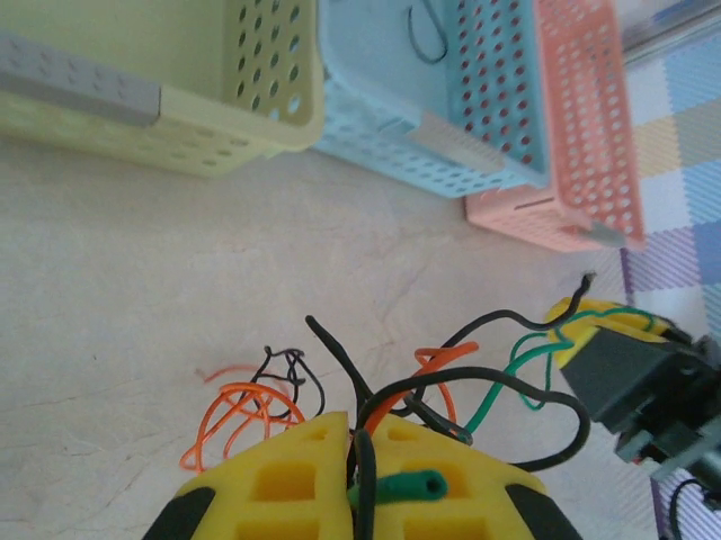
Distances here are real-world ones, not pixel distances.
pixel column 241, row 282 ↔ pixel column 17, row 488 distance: 0.125 m
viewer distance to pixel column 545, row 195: 0.320 m
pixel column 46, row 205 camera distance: 0.184 m
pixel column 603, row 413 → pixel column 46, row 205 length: 0.298 m
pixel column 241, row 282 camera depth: 0.238 m
